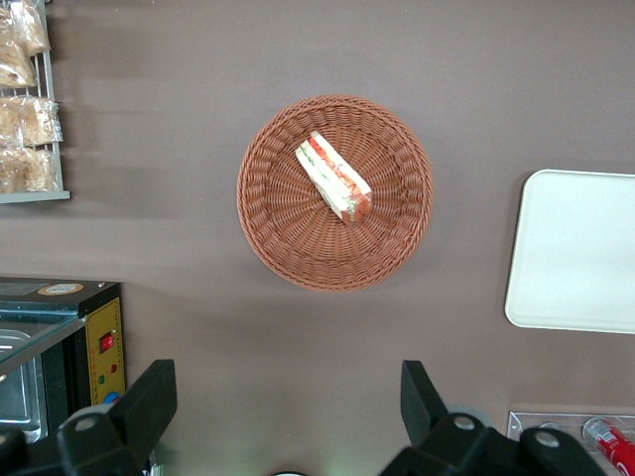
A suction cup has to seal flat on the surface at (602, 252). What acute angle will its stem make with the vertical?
0 degrees

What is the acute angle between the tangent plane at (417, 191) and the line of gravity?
31 degrees

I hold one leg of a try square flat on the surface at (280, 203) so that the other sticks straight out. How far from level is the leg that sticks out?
88 degrees

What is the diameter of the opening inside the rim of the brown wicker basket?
0.275 m

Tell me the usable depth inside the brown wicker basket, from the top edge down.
0.045 m

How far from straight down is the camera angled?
10 degrees

